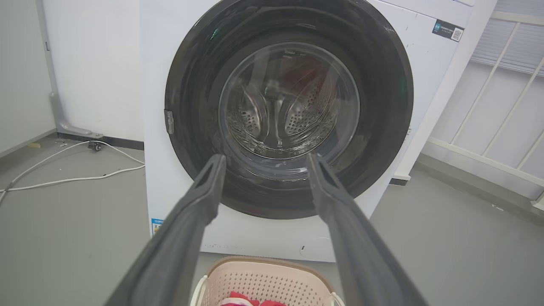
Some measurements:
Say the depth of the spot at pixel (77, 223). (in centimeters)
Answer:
about 66.0 cm
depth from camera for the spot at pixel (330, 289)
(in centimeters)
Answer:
about 46.6 cm
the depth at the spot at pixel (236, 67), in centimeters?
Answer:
about 40.5 cm
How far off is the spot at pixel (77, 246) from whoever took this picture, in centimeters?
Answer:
about 59.6 cm
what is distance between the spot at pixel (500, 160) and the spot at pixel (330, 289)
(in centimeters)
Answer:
about 170.1 cm
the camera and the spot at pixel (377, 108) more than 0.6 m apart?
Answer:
nope
